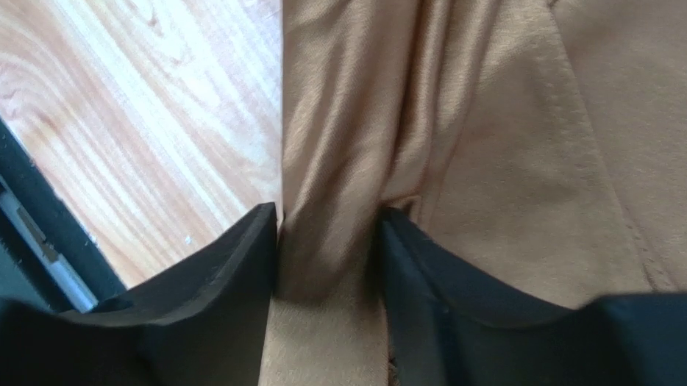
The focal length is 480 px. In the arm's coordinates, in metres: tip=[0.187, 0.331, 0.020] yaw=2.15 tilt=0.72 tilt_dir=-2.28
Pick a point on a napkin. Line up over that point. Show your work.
Napkin: at (664, 65)
Going straight down, the gripper lands at: (331, 216)
Offset right in the picture ≈ 0.090 m
Offset up in the picture ≈ 0.046 m
Picture right, in the arm's axes = (cos(yaw), sin(yaw)) = (cos(2.15), sin(2.15)) = (-0.547, 0.837)
Picture up, in the arm's axes = (-sin(yaw), cos(yaw)) = (-0.837, -0.547)
Move = offset right * picture right + offset up * picture up = 0.090 * (-0.547, 0.837) + 0.046 * (-0.837, -0.547) = (-0.088, 0.050) m
New position = tip + move = (0.187, 0.331) + (-0.088, 0.050) = (0.099, 0.381) m
Length of the move = sqrt((-0.088)^2 + 0.050^2) = 0.101 m
Lined up before moving (within 0.02 m)? 0.101 >= 0.02, so no
